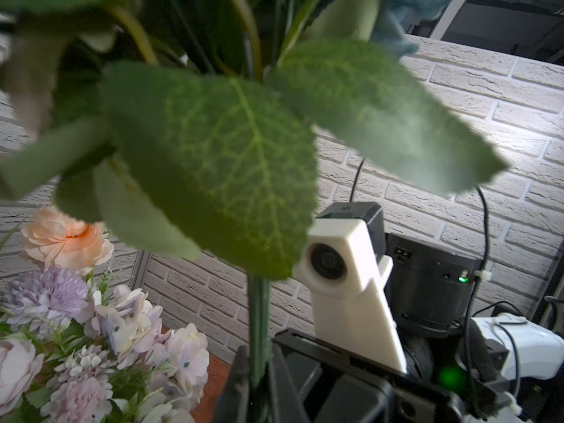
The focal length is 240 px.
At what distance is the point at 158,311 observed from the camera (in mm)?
240

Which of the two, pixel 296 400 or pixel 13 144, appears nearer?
pixel 296 400

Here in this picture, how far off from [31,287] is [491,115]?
884 mm

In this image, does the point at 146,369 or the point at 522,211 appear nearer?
the point at 146,369

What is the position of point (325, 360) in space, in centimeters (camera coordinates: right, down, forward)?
(2.4, 7.9, 13.4)

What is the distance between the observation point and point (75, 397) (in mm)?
153

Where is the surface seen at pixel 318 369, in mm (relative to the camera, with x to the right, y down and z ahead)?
(20, 82, 131)

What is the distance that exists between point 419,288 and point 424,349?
0.044 metres

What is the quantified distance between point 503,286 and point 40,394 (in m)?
0.845

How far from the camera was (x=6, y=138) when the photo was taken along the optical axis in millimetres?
357

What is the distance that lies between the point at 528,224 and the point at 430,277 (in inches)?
25.05

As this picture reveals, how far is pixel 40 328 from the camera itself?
16.9 cm

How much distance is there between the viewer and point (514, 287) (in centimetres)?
61.6

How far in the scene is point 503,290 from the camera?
2.030 feet

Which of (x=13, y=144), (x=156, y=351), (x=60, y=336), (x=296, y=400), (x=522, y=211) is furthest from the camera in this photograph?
(x=522, y=211)

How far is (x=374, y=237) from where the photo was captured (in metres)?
0.126

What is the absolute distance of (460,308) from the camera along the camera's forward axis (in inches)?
7.26
